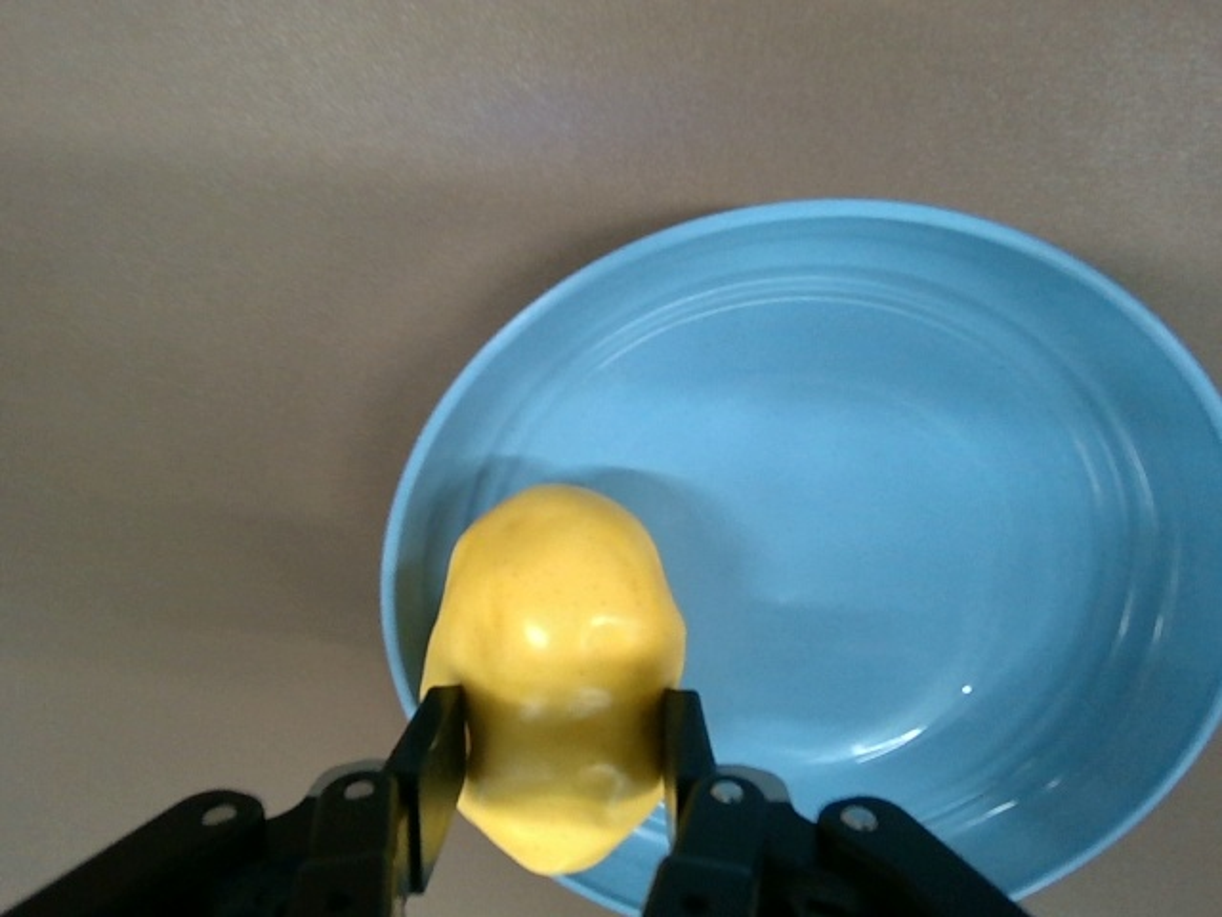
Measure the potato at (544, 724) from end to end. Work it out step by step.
Physical size ≈ 8.1 cm
Edges: (524, 866), (579, 488)
Size in pixels = √((579 - 524)² + (866 - 488)²) = 382 px
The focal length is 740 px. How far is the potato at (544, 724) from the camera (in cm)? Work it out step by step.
Distance = focal length × physical size / size in pixels = 740 × 8.1 / 382 = 15.7 cm
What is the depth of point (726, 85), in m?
0.154
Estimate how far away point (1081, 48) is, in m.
0.148
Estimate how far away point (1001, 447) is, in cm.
17.2
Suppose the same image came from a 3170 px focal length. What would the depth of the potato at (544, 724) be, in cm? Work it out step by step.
Distance = focal length × physical size / size in pixels = 3170 × 8.1 / 382 = 67.2 cm
